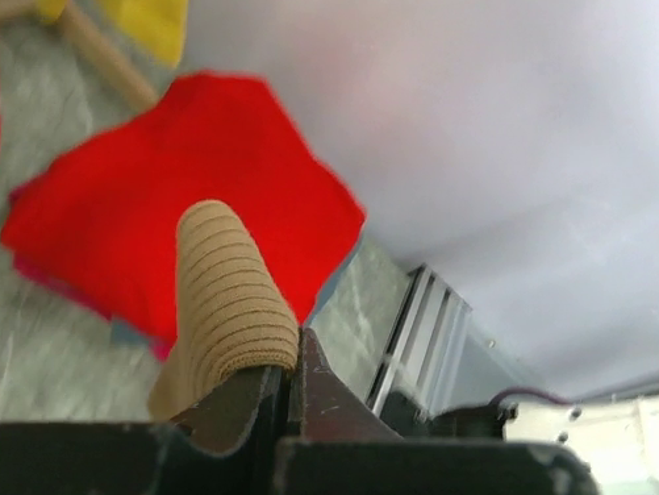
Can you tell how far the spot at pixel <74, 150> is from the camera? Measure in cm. 37.0 centimetres.
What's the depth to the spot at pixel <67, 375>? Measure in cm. It's about 33.3 centimetres away.
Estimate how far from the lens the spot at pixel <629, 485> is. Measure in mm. Estimated at 300 millimetres.
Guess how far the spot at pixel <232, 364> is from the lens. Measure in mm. About 122 millimetres.
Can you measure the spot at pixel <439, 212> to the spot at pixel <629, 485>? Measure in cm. That's roughly 36.0 centimetres.
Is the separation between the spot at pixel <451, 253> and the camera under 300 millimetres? nope
